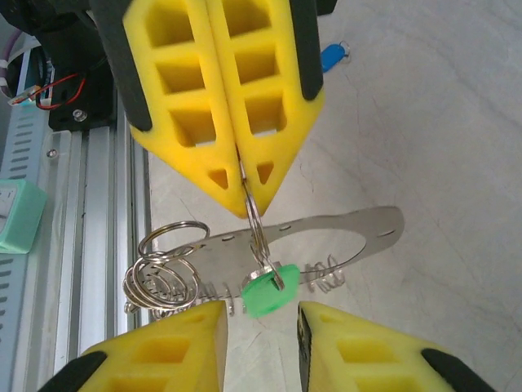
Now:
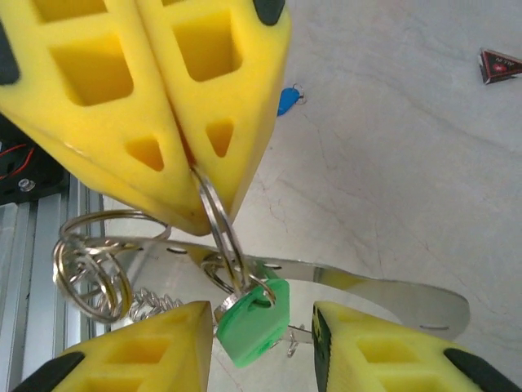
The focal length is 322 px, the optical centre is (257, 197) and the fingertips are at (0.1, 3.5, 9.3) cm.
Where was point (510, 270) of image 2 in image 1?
[509, 256]
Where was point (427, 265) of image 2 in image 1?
[435, 239]
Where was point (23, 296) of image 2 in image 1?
[79, 215]
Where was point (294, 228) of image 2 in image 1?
[319, 189]
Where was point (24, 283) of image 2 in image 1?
[79, 205]
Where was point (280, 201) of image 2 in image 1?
[311, 161]
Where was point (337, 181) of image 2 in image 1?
[366, 149]
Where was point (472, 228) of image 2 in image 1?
[485, 212]
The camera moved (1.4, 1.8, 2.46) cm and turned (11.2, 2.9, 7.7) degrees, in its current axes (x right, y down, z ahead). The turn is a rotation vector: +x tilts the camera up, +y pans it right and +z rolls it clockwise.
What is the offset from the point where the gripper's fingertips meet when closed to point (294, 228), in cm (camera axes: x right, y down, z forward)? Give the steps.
In image 1: (319, 189)
Lens distortion: small
With the camera's turn undone = (319, 189) rotated by (-11.2, -2.9, -7.7) degrees = (305, 245)
Parallax in y = 245 - 228 = 17 px
Pixels from centre = 245 - 197 = 48 px
Depth = (focal length × move down - pixels from centre × move ahead) / parallax = (322 × 1.8 - 48 × 2.46) / 17 = (579.6 - 118.08) / 17 = 461.52 / 17 = 27.1 cm
Right of the camera = (x - centre x) × depth / focal length = (294 - 257) × 27.1 / 322 = 3.1 cm
Down from the camera = (y - centre y) × depth / focal length = (228 - 197) × 27.1 / 322 = 2.6 cm
Offset = (right, down, depth) - fingertips = (3.1, 2.6, 27.1) - (0.1, 3.5, 9.3) = (3.0, -0.9, 17.8) cm
If I closed now, would that point be between the fingertips? no
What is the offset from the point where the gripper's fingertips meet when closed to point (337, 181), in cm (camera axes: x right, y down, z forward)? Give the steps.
In image 1: (366, 149)
Lens distortion: small
With the camera's turn undone = (366, 149) rotated by (-11.2, -2.9, -7.7) degrees = (344, 200)
Parallax in y = 200 - 181 = 19 px
Pixels from centre = 200 - 197 = 3 px
Depth = (focal length × move down - pixels from centre × move ahead) / parallax = (322 × 1.8 - 3 × 2.46) / 19 = (579.6 - 7.38) / 19 = 572.22 / 19 = 30.1 cm
Right of the camera = (x - centre x) × depth / focal length = (337 - 257) × 30.1 / 322 = 7.5 cm
Down from the camera = (y - centre y) × depth / focal length = (181 - 197) × 30.1 / 322 = -1.5 cm
Offset = (right, down, depth) - fingertips = (7.5, -1.5, 30.1) - (0.1, 3.5, 9.3) = (7.4, -5.0, 20.8) cm
If I closed now, would that point be between the fingertips? no
